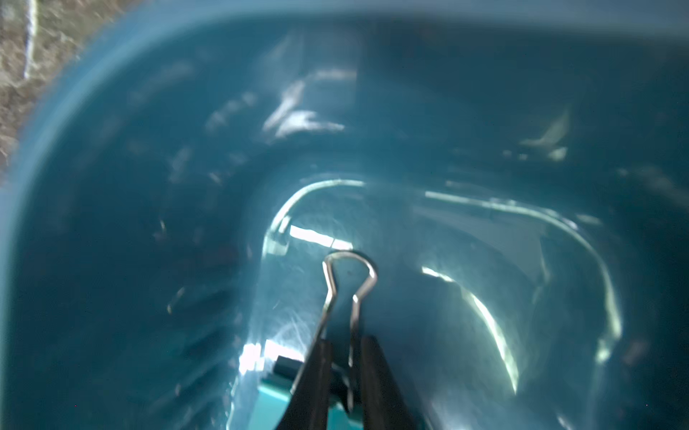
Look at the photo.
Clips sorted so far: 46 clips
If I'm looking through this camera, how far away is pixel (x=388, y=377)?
approximately 0.072m
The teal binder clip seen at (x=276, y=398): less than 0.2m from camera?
yep
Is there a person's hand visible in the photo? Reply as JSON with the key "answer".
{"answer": "no"}
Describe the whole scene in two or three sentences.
The camera looks down into a shiny blue-teal container with rounded corners. A clip with a looped silver wire handle lies inside it, near the dark gripper fingers at the bottom edge. A bit of speckled brownish surface shows outside the container at the top left.
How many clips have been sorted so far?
46 clips
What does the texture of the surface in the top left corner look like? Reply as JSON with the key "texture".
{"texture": "speckled"}
